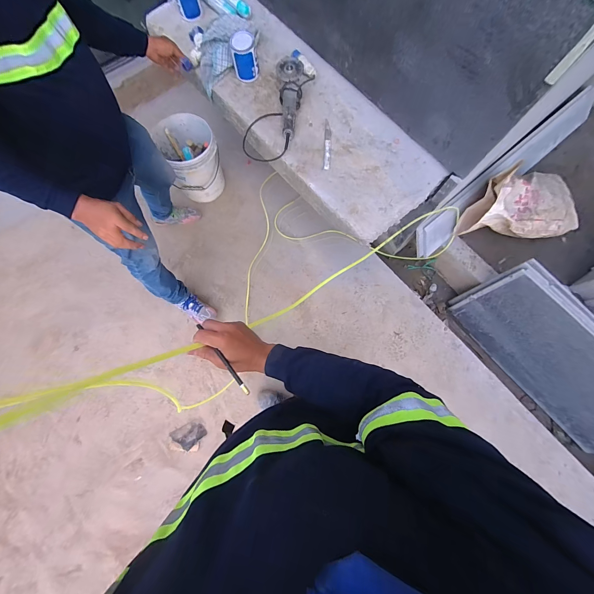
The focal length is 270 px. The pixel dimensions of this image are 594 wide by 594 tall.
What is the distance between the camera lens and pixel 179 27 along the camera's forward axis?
1253 mm

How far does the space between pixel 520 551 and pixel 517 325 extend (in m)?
1.667

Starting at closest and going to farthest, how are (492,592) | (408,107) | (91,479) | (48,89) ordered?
(492,592)
(48,89)
(408,107)
(91,479)

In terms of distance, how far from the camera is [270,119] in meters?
1.139

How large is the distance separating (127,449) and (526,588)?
1.640 meters

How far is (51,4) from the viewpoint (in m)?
0.552

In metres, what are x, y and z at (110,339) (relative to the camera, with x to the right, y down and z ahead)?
(-0.982, 0.222, 1.422)

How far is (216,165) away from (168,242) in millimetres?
500

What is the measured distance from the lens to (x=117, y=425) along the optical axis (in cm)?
134.0

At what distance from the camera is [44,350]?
55.62 inches

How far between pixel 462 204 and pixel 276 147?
102.1 cm

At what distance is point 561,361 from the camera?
4.379 feet

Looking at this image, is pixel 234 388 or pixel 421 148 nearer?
pixel 421 148

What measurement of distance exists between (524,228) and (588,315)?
51.9 centimetres

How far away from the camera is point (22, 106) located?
1.733ft

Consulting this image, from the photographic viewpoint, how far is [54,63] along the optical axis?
546 mm

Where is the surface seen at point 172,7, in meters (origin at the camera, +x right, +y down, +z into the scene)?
(-0.556, -1.297, 1.208)

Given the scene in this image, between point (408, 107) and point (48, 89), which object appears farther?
point (408, 107)

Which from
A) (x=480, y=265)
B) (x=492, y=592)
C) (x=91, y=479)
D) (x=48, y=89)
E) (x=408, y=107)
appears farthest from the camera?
(x=480, y=265)

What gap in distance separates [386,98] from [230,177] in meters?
1.029

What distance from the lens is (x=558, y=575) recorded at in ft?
0.396

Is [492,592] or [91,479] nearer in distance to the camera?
[492,592]

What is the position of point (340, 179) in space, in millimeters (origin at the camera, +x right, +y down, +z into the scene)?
(171, -458, 1056)
